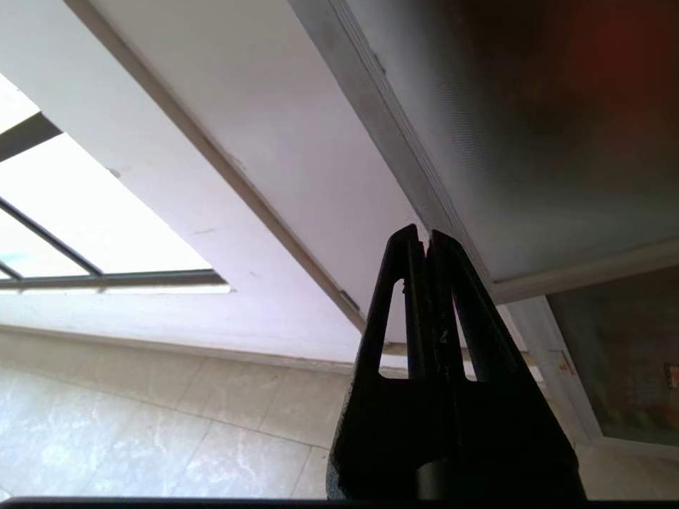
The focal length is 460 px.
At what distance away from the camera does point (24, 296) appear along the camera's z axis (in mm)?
2863

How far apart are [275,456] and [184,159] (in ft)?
3.647

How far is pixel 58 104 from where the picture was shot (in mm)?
1132

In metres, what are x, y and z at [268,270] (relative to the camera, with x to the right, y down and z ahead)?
(-0.198, 0.044, 1.351)

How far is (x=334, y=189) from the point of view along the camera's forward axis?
995 millimetres

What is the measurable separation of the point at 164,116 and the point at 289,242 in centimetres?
41.0

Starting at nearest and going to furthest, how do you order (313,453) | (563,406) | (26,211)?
(563,406) → (313,453) → (26,211)

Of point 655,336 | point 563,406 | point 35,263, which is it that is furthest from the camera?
point 35,263

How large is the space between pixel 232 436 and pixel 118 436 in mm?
737

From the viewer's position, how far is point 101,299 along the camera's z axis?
2287 millimetres

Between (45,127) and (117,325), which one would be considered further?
(117,325)

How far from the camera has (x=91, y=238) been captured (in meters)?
1.942

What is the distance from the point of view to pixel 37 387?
3.000m

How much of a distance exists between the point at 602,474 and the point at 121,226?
1688 mm

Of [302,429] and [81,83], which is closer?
[81,83]

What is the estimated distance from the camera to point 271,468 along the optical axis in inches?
64.78

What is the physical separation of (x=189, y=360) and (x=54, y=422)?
93.7 cm

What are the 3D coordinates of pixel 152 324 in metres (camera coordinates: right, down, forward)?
(-0.878, 0.332, 2.279)

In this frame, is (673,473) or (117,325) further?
(117,325)

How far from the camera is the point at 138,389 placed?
2403mm

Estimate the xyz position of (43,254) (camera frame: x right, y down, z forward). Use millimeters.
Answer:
(-1402, 0, 2337)

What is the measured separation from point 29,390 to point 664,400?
3423 millimetres

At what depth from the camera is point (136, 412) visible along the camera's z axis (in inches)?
90.17
